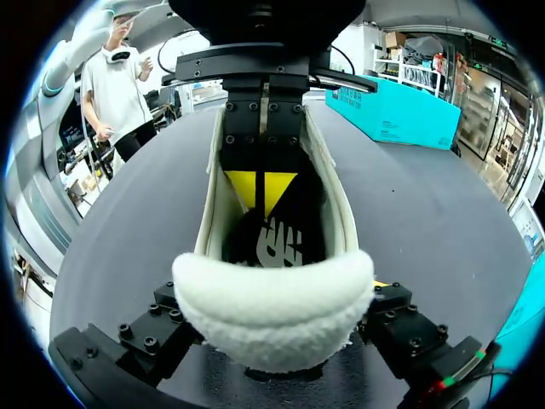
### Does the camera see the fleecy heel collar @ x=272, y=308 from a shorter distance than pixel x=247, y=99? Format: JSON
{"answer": true}

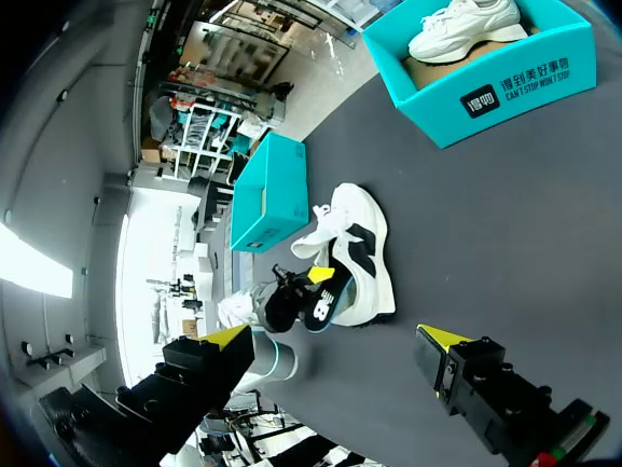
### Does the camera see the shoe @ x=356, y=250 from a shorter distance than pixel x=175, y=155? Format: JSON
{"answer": true}

